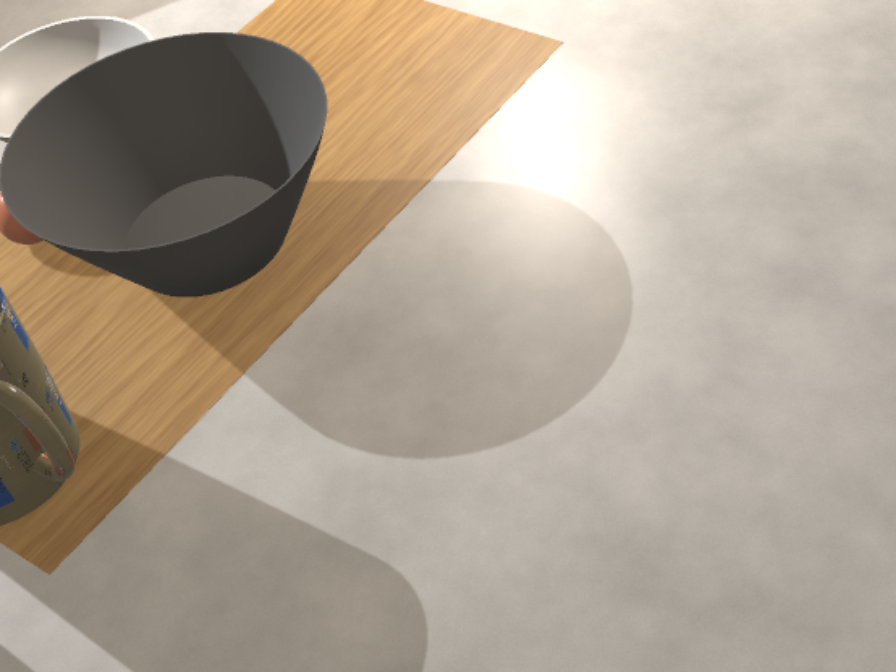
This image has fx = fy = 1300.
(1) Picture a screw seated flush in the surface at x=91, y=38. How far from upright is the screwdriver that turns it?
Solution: 51°
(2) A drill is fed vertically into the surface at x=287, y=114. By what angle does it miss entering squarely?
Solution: 61°
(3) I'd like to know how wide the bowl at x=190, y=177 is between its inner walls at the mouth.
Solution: 7.0 inches
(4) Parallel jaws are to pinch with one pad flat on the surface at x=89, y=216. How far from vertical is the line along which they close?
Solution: 61°
